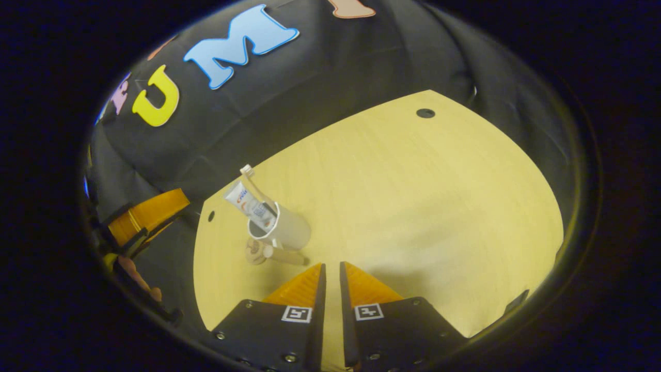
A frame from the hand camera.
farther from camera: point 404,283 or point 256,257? Point 256,257.
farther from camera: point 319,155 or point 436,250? Point 319,155.
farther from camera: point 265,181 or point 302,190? Point 265,181.
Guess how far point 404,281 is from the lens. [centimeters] Around 21.2 cm.
